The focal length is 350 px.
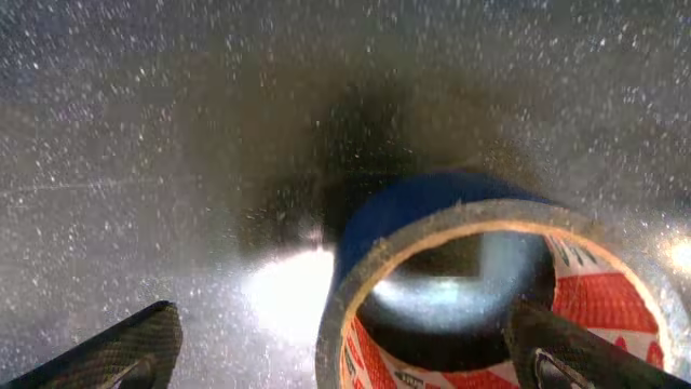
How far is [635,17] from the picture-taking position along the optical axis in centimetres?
10.9

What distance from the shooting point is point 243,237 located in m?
0.13

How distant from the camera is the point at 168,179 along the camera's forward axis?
13.2 cm

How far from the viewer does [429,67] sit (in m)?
0.12

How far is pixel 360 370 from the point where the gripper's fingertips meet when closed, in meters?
0.03

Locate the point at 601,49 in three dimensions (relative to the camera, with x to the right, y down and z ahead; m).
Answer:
(0.082, -0.047, 0.111)

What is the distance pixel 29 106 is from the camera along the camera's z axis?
130 mm

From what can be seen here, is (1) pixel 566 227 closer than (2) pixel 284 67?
Yes

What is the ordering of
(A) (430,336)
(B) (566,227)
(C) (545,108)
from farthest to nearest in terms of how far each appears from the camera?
(A) (430,336) → (C) (545,108) → (B) (566,227)

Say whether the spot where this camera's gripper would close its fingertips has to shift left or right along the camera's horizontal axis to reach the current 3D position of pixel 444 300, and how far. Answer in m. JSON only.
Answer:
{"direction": "right", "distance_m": 0.038}

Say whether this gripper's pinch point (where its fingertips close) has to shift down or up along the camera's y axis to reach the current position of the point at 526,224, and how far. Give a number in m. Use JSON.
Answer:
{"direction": "up", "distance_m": 0.025}

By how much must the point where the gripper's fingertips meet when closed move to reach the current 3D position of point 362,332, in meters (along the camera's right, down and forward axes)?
(0.007, 0.020, 0.034)

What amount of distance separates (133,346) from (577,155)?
139 millimetres

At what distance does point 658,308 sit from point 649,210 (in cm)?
6.0

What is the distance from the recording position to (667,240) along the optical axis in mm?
122

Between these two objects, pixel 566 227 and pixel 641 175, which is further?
pixel 641 175

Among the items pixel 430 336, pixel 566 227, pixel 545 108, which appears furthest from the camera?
pixel 430 336

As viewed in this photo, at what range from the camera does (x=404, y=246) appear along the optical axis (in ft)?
0.26

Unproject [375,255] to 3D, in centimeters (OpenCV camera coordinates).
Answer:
(0.7, 1.3, 7.8)

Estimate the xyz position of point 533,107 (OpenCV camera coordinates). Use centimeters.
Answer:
(6.3, -3.0, 11.7)

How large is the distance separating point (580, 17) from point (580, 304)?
91 millimetres

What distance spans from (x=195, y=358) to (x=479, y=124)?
0.14m

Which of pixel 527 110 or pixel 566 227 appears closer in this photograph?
pixel 566 227

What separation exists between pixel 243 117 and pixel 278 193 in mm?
30

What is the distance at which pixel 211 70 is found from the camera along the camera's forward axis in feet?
0.40

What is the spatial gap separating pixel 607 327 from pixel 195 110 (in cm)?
14.7

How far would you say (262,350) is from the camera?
0.14 metres
